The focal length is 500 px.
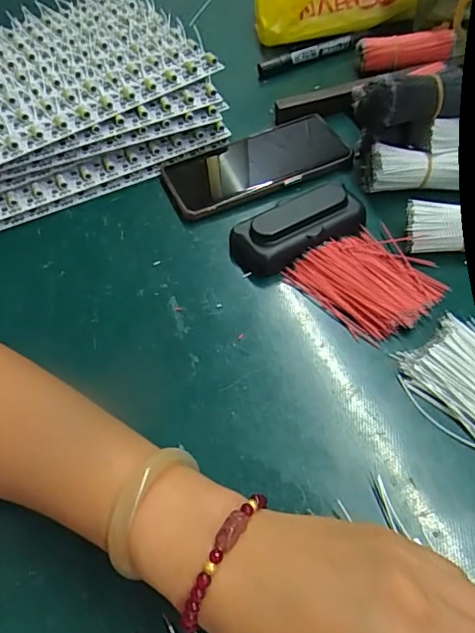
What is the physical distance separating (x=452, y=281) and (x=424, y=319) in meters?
0.049

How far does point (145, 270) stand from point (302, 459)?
0.637ft

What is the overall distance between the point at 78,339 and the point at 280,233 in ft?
0.556

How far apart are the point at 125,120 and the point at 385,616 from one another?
42.3 centimetres

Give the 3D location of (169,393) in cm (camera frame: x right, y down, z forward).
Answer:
(-4.5, 5.2, 33.0)

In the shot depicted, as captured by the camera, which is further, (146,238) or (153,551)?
(146,238)

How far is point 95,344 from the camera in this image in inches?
14.13

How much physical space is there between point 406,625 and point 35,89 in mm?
511

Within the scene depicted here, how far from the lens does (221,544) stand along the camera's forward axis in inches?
8.09

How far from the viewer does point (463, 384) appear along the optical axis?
0.310 meters

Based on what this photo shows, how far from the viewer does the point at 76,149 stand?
0.444 meters

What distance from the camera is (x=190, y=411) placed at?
322 millimetres

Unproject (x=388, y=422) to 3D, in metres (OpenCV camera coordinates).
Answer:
(0.093, 0.066, 0.306)

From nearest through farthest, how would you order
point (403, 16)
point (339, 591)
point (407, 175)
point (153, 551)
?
point (339, 591) → point (153, 551) → point (407, 175) → point (403, 16)

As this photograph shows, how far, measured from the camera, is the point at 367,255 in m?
0.375

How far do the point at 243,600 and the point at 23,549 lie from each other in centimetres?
14.8

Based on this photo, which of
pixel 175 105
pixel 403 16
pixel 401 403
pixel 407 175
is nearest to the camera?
pixel 401 403

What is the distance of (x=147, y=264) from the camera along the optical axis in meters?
0.401

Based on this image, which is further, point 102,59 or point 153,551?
point 102,59

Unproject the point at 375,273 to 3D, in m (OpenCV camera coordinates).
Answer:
(0.102, -0.032, 0.365)

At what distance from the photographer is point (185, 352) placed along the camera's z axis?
349 millimetres

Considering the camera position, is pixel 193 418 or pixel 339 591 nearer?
pixel 339 591

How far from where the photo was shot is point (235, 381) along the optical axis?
1.093ft
